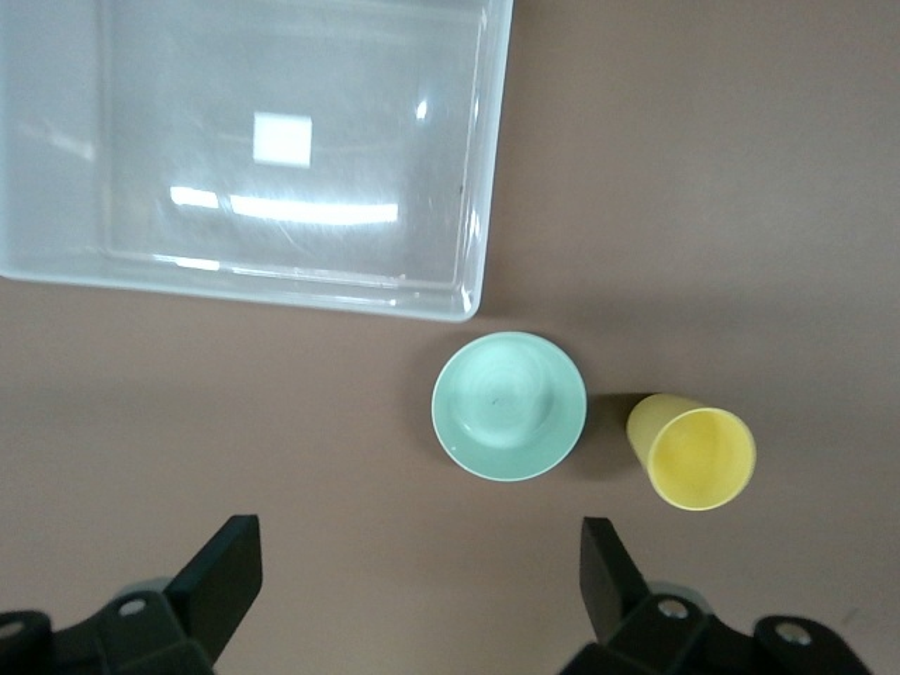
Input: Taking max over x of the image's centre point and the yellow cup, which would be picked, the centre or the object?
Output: the object
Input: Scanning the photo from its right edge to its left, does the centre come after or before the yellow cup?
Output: after
